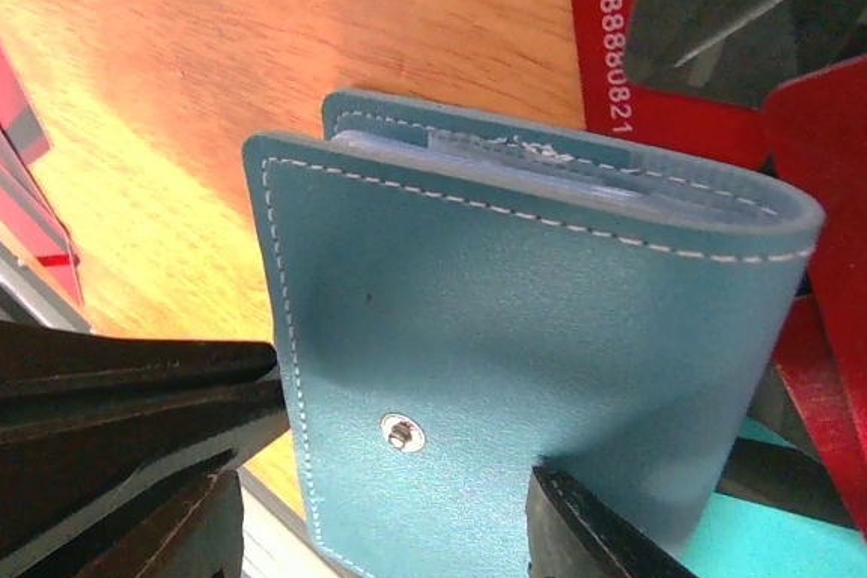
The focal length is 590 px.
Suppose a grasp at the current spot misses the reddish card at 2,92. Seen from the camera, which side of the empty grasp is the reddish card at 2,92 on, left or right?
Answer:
Left.
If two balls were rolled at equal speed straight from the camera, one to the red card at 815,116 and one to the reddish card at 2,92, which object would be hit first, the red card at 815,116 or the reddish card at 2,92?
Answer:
The red card.
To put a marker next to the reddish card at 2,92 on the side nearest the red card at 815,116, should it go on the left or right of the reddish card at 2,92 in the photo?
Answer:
Right.
